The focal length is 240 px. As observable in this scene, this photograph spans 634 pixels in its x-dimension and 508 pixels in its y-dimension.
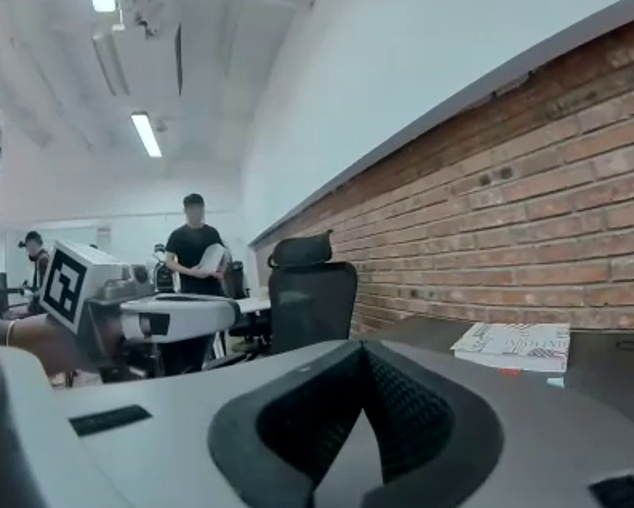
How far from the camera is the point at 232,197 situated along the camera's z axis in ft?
14.747

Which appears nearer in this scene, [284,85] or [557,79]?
[557,79]

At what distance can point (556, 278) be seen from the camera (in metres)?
0.429

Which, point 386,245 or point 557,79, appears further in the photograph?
point 386,245

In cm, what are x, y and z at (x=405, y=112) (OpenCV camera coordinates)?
(27.4, -45.4, 65.8)

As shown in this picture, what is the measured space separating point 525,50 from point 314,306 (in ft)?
3.831

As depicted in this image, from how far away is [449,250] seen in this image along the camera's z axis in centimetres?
74.9

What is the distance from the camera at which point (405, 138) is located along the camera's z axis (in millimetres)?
763

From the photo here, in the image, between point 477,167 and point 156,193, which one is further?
point 156,193

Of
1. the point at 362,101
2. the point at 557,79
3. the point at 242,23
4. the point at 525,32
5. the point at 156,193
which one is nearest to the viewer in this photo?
the point at 525,32

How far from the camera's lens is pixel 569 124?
1.061 ft

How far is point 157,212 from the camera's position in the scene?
4.025 m

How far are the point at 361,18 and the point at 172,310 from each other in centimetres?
126.9

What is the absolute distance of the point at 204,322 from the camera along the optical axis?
0.698 feet

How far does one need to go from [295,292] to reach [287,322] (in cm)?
15.8

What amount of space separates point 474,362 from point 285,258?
0.938m

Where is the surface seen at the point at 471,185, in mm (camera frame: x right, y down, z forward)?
(472, -206, 624)

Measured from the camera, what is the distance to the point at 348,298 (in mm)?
1022

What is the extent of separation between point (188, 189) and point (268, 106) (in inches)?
101.02

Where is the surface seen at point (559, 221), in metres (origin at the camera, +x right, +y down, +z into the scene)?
(0.582, -0.060, 0.403)

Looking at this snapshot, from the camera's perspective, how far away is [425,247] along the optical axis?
853 millimetres

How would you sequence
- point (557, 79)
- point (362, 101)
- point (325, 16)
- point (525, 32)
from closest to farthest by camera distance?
point (525, 32) → point (557, 79) → point (362, 101) → point (325, 16)

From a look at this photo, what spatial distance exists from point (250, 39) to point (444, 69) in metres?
2.342
